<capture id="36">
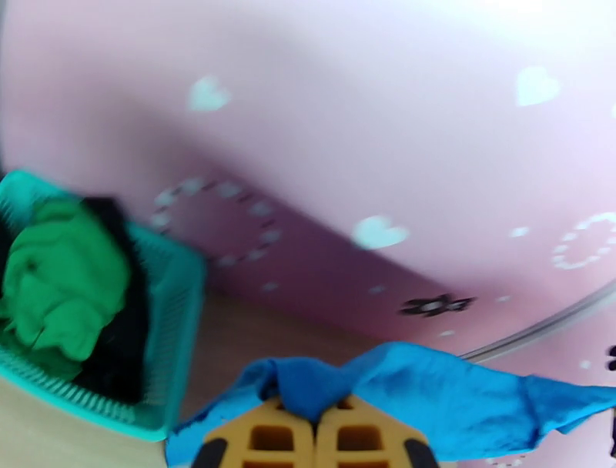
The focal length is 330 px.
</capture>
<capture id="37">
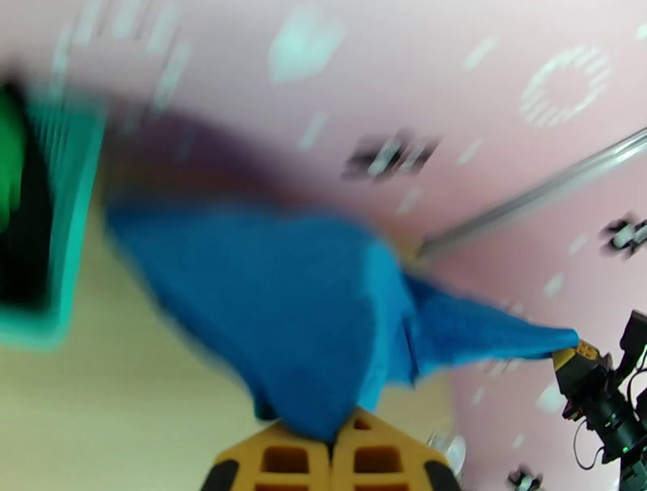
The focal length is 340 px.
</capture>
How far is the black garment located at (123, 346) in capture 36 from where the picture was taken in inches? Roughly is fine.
14 inches
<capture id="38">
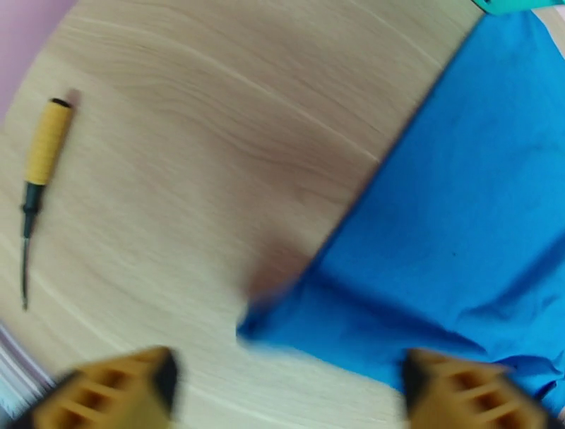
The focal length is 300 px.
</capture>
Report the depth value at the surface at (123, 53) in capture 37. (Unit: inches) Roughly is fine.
10 inches
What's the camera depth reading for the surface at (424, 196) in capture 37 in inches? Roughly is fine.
26 inches
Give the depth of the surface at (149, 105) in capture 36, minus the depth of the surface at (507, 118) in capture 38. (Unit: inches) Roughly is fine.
4 inches
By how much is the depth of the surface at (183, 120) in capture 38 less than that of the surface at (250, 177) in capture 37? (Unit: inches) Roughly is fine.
14 inches
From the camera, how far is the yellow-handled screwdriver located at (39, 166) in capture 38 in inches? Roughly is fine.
5 inches
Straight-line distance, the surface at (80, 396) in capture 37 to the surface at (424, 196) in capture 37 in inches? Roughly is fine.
26 inches
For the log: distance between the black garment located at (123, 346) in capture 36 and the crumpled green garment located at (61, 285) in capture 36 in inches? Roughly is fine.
5 inches
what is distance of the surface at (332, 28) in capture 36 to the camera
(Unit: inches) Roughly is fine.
8 inches
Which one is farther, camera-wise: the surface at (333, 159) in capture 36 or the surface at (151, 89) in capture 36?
The surface at (333, 159) in capture 36
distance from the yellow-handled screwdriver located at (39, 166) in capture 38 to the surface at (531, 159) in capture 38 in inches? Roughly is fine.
14 inches
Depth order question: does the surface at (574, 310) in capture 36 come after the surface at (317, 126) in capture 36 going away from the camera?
Yes
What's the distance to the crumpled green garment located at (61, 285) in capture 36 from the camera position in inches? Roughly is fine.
12 inches
